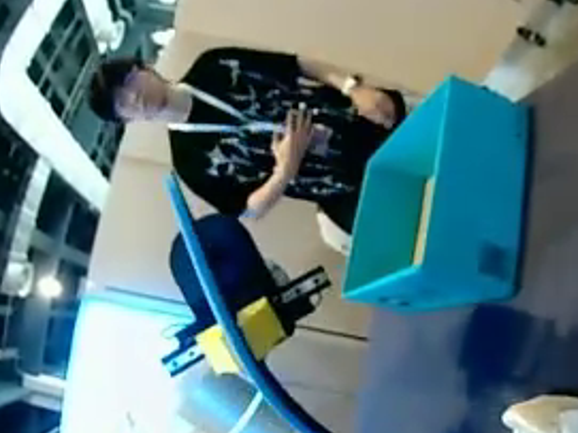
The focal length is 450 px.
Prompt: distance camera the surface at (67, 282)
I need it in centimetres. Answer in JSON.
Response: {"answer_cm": 599.3}

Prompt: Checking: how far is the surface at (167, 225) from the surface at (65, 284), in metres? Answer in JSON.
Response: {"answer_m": 4.714}

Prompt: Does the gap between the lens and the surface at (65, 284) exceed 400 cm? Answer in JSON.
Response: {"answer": true}

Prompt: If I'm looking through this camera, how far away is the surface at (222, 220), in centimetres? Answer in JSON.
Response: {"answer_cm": 34.2}

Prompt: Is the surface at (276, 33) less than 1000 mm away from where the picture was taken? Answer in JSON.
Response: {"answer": false}

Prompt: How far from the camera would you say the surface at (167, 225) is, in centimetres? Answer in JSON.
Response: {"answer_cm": 218.5}

